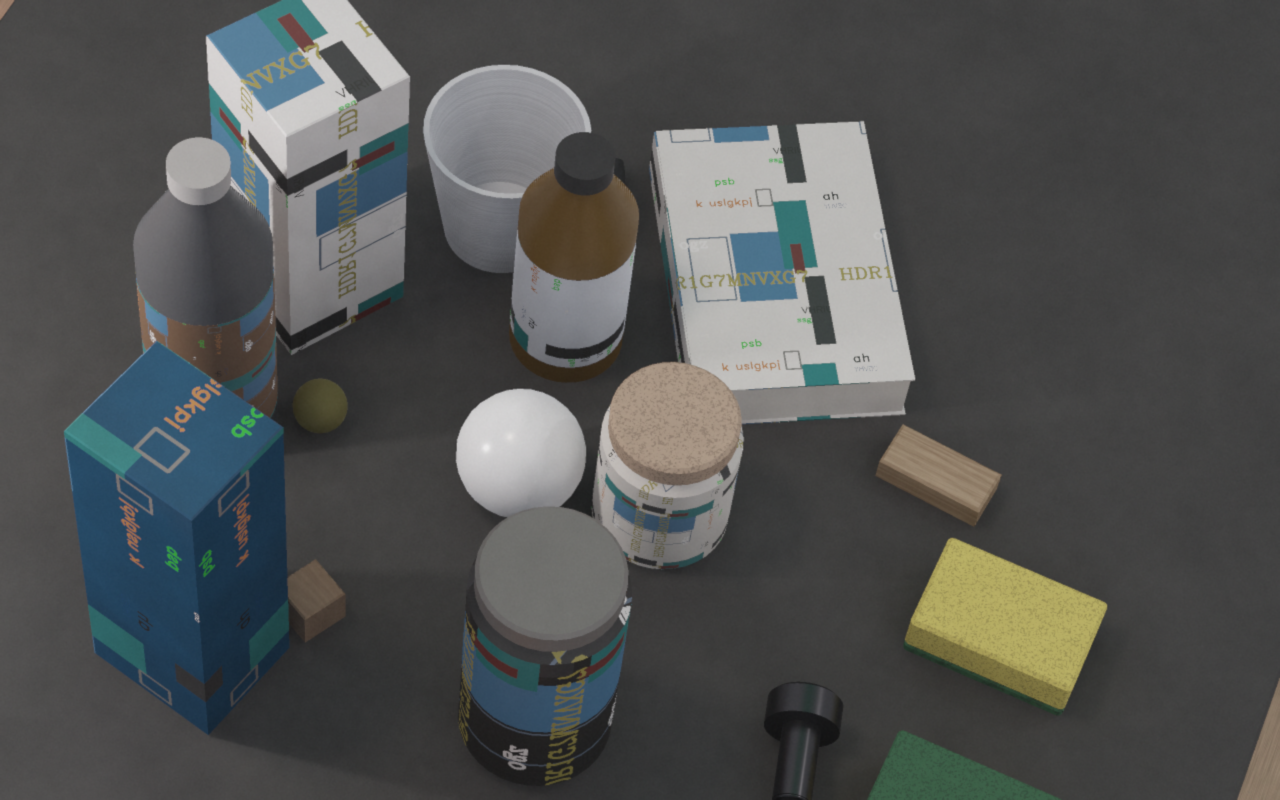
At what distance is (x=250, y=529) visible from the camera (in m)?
1.423

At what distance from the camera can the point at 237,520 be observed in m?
1.403

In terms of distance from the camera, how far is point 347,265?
1.622 meters

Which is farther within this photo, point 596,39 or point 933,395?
point 596,39

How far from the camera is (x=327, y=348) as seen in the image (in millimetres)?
1661

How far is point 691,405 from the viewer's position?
5.065ft

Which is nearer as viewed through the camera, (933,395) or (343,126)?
(343,126)

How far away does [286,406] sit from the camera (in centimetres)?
163.9

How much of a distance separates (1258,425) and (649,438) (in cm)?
36.4

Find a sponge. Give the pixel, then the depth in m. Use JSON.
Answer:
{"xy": [1004, 626], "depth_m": 1.568}

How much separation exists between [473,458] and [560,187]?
144mm

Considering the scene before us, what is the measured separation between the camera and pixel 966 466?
1.633 meters

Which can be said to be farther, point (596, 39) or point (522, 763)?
point (596, 39)

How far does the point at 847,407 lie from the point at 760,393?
5.3 cm

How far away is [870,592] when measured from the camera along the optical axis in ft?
5.272

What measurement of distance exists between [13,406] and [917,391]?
481 mm

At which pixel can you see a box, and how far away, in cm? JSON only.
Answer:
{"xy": [182, 534], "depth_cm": 137.4}

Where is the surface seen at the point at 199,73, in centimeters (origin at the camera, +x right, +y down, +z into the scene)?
(-24.9, -18.5, 175.5)

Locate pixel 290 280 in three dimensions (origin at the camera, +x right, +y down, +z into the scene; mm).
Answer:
(-180, -62, 1599)
